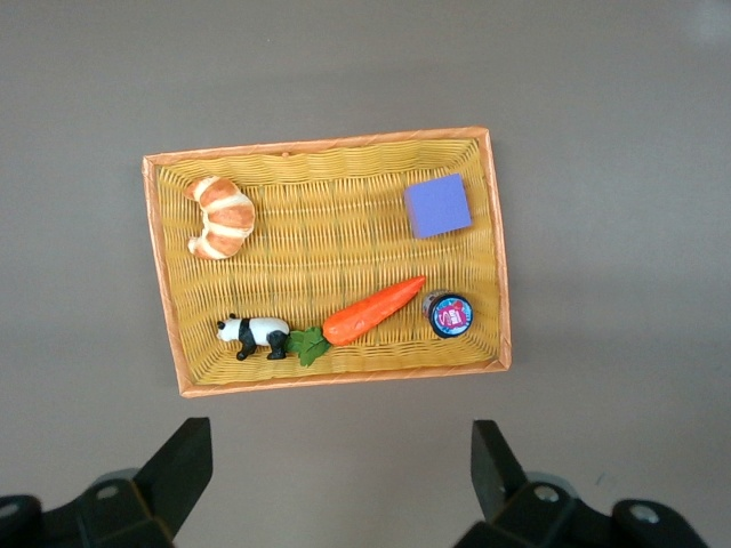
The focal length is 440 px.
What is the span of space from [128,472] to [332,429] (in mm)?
265

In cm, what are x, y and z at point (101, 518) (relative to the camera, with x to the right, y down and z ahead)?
(-5.8, 5.2, 9.4)

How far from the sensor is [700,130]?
21.91 inches

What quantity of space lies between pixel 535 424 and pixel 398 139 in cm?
40.8

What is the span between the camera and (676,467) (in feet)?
1.945

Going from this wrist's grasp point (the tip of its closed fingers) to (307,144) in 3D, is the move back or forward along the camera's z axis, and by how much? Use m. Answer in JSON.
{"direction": "forward", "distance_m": 0.330}

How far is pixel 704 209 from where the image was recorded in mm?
565

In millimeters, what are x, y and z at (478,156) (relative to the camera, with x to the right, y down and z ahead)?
(125, -140, 508)

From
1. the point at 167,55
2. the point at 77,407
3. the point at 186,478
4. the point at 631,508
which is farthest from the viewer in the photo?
the point at 77,407

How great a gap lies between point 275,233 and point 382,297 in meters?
0.157

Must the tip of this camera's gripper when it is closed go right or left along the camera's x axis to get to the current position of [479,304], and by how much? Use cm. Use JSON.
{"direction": "right", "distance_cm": 14.7}

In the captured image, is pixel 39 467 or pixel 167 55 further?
pixel 39 467

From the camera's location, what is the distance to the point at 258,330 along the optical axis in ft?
1.779

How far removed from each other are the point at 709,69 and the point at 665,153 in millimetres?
114

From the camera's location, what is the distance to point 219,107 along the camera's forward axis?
0.550 meters

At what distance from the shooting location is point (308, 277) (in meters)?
0.566

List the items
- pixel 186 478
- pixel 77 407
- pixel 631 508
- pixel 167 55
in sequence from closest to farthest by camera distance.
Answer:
pixel 631 508 → pixel 186 478 → pixel 167 55 → pixel 77 407

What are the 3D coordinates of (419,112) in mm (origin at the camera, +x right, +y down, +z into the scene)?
(63, -208, 553)

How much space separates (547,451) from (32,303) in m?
0.706

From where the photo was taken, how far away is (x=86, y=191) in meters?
0.558

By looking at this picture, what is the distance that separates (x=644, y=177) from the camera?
561 mm

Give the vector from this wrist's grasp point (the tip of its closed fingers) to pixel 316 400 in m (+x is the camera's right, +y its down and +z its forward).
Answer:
(-0.058, 0.098, 0.418)

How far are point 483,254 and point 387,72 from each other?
255 mm

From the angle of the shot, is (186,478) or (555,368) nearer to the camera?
(186,478)

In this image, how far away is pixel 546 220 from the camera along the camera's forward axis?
0.565m

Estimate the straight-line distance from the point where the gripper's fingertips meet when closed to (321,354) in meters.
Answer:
0.395

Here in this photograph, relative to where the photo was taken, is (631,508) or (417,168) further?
(417,168)
